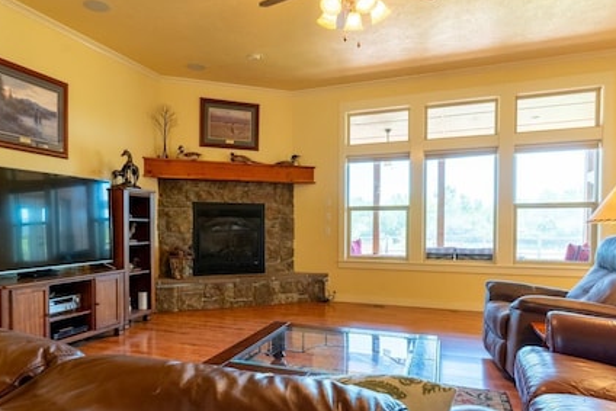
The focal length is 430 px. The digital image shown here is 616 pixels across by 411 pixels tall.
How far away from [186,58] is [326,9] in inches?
97.0

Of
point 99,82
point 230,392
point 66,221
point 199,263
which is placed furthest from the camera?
point 199,263

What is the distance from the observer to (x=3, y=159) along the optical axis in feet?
10.9

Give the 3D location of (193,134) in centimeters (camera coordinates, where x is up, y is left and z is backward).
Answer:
(91, 150, -548)

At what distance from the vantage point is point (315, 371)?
217 cm

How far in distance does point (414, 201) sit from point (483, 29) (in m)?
2.02

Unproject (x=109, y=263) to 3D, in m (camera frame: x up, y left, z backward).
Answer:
(-0.59, 2.02, -4.09)

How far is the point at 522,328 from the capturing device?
9.33 ft

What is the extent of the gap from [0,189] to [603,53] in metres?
5.98

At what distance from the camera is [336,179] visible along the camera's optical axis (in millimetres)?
5894

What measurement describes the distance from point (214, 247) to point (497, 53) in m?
3.97

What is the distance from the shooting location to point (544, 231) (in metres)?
5.26

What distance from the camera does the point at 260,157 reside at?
5.86 m

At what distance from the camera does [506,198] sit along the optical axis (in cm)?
531

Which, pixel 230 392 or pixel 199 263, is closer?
pixel 230 392

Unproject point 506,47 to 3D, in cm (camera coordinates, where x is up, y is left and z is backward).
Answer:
(163, -203, -488)

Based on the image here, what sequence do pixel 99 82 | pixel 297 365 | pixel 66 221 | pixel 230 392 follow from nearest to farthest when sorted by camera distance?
pixel 230 392 → pixel 297 365 → pixel 66 221 → pixel 99 82

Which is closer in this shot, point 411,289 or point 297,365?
point 297,365

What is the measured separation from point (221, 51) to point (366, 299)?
11.6ft

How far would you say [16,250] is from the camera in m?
3.09

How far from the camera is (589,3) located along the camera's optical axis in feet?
13.1

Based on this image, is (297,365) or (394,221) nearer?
(297,365)

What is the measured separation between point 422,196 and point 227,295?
2.73 meters
